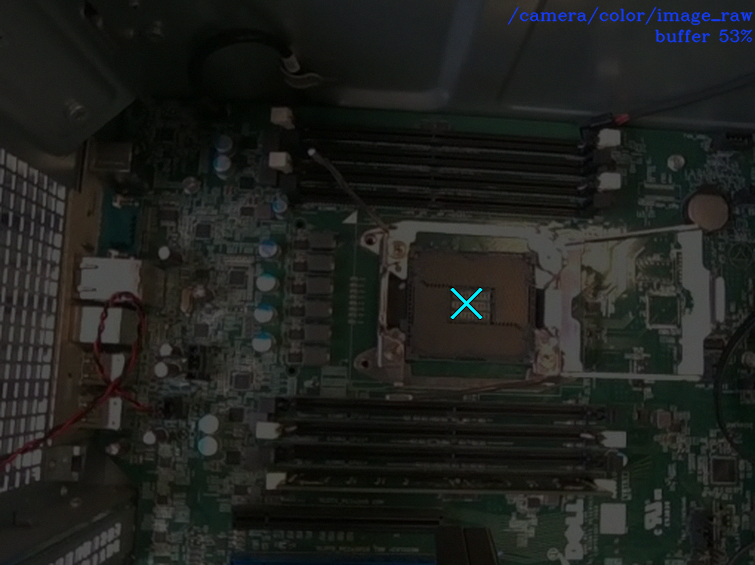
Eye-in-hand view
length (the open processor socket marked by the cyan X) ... 138 millimeters
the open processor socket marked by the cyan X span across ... 70 millimeters
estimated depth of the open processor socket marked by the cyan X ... 266 millimeters
